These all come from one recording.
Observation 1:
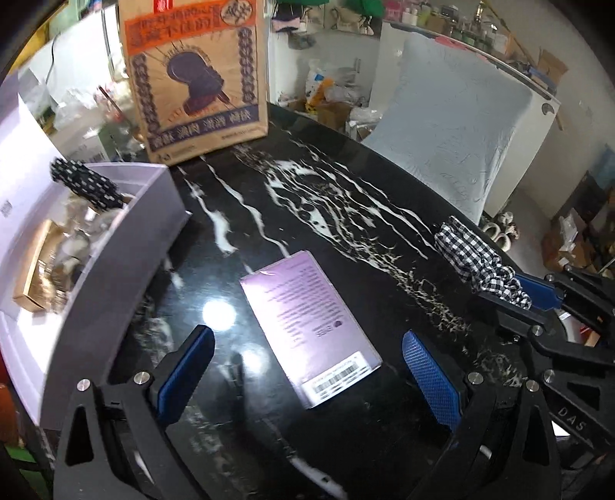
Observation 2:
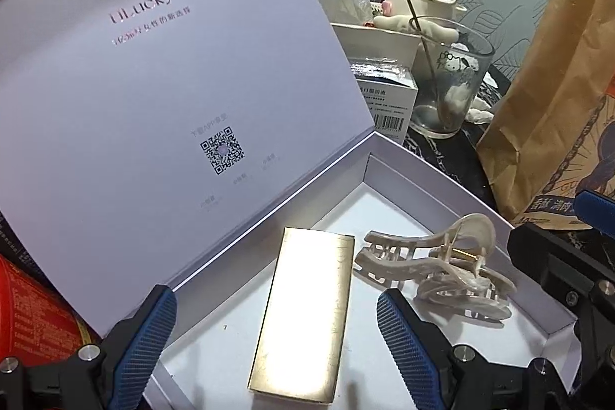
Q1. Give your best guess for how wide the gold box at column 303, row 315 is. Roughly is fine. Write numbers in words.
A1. Four centimetres

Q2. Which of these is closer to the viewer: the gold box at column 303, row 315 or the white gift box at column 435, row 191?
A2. The gold box

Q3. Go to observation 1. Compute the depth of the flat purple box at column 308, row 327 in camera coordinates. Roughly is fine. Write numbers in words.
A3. Thirteen centimetres

